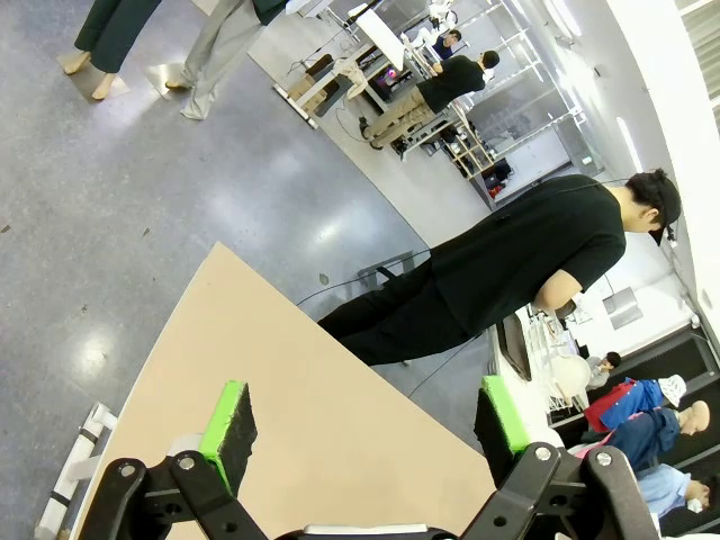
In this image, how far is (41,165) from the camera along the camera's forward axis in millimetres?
1162

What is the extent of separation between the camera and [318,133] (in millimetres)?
3060

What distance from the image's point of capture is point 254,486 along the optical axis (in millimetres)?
474

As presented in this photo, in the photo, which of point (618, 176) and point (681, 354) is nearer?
point (681, 354)

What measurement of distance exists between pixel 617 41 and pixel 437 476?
416.6 cm

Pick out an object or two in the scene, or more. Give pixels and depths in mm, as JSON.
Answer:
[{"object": "dark tray", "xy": [512, 344], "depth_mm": 1686}]

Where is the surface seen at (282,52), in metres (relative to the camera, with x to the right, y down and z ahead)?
(-0.684, -2.010, 3.247)

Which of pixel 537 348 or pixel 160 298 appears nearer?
pixel 160 298

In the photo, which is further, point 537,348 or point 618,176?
point 618,176

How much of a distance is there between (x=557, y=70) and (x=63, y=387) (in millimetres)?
6065

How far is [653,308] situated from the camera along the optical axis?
4401 millimetres

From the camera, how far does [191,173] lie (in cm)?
180.3

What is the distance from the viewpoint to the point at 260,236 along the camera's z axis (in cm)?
201.3

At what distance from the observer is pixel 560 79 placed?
4720 mm

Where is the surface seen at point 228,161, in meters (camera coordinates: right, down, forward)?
(-0.702, -0.619, 2.070)

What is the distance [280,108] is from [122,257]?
1864mm

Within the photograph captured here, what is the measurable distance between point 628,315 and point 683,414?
3.51m

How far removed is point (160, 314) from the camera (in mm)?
1378
